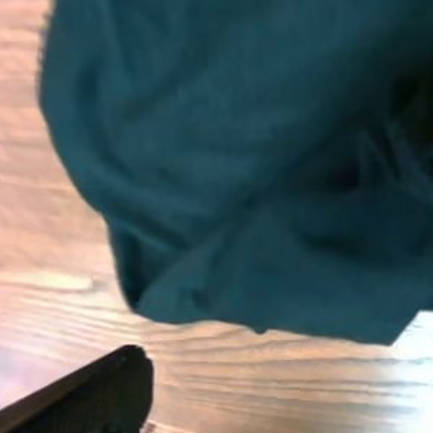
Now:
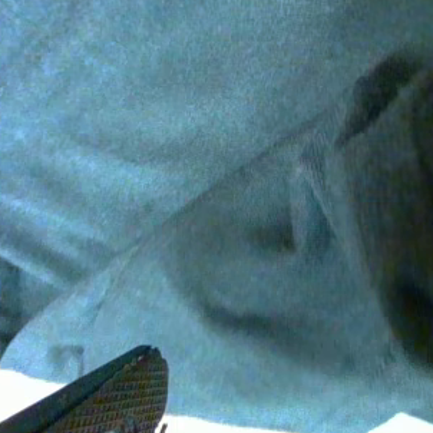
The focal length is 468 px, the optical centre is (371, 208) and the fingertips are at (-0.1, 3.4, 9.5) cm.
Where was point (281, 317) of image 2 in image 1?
[351, 234]
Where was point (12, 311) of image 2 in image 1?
[134, 274]
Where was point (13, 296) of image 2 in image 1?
[136, 262]
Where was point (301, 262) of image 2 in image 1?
[363, 194]
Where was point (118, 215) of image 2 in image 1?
[219, 194]
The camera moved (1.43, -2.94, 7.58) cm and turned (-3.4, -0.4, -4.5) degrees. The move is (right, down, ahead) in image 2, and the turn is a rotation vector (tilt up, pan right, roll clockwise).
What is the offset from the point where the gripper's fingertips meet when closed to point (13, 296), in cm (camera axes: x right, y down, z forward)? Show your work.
Match in image 1: (136, 262)
Lens distortion: small
With the camera's turn undone = (136, 262) rotated by (3.4, 0.4, 4.5) degrees = (139, 216)
Disparity in x = 139 − 13 = 126 px
Pixels from centre = 139 − 371 = -232 px
Depth = (focal length × move right − pixels from centre × move ahead) ÷ disparity = (468 × 1.43 − (-232) × 7.58) ÷ 126 = (669.24 − (-1758.56)) ÷ 126 = 2427.8 ÷ 126 = 19.3 cm
Right of the camera ≈ -15.0 cm
Down from the camera ≈ 3.6 cm
From the fingertips = (right, down, depth) − fingertips = (-15.0, 3.6, 19.3) − (-0.1, 3.4, 9.5) = (-14.9, 0.2, 9.8) cm
Between the fingers? no
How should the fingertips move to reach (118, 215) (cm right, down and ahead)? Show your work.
Match in image 1: (219, 194)
Lens distortion: small
With the camera's turn undone = (219, 194) rotated by (3.4, 0.4, 4.5) degrees = (225, 154)
Disparity in x = 225 − 118 = 107 px
Pixels from centre = 225 − 371 = -146 px
Depth = (focal length × move right − pixels from centre × move ahead) ÷ disparity = (468 × 1.43 − (-146) × 7.58) ÷ 107 = (669.24 − (-1106.68)) ÷ 107 = 1775.92 ÷ 107 = 16.6 cm
Right of the camera = (x − centre x) × depth ÷ focal length = (118 − 371) × 16.6 ÷ 468 = -9.0 cm
Down from the camera = (y − centre y) × depth ÷ focal length = (215 − 208) × 16.6 ÷ 468 = 0.2 cm
From the fingertips = (right, down, depth) − fingertips = (-9.0, 0.2, 16.6) − (-0.1, 3.4, 9.5) = (-8.9, -3.2, 7.1) cm
Between the fingers? no
